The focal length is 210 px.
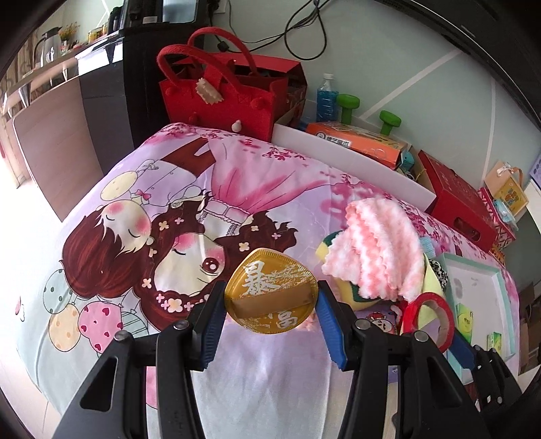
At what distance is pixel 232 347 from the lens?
6.78 inches

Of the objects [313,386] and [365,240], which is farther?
[365,240]

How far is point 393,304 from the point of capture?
0.207 m

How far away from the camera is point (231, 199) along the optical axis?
28.8cm

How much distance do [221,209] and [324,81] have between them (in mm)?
534

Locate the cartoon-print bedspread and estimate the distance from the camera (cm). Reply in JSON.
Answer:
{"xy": [142, 188], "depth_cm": 24.9}

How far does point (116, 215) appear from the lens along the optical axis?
219 millimetres

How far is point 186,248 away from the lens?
22.8cm

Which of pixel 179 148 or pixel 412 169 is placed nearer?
pixel 179 148

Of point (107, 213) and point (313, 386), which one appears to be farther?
point (107, 213)

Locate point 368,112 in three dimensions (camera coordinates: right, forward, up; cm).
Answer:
(32.3, 54.4, 39.4)

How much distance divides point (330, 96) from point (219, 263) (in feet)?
1.887

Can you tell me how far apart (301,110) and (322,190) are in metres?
0.422

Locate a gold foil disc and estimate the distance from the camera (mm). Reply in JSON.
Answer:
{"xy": [271, 290], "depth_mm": 103}

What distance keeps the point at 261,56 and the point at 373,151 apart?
353mm

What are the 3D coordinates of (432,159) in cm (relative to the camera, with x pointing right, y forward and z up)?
(53.7, 49.7, 23.9)

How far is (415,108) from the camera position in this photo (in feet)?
1.494

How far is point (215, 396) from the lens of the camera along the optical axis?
0.457 ft

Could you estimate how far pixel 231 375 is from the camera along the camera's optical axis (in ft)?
0.509
